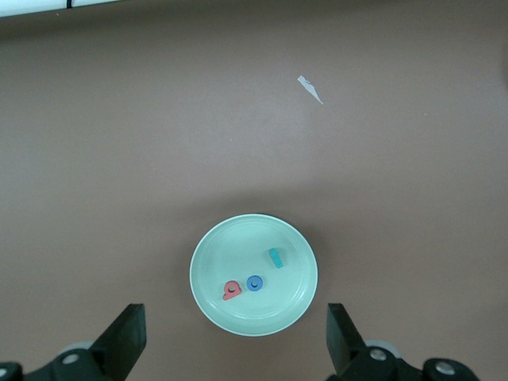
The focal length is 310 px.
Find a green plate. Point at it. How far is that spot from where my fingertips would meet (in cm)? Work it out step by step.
Where the fingertips would meet: pixel (237, 310), depth ≈ 16.4 cm
Green plate: pixel (233, 250), depth ≈ 49.2 cm
Forward = object depth - fingertip depth = 49.2 - 16.4 = 32.8 cm
Right of the fingertips ≈ -2.6 cm
Down from the fingertips ≈ 2.8 cm
Total distance = √(forward² + right² + down²) = √(32.8² + (-2.6)² + 2.8²) = 33.0 cm
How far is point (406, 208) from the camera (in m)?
0.488
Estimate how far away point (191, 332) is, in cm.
51.4
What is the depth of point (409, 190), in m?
0.485
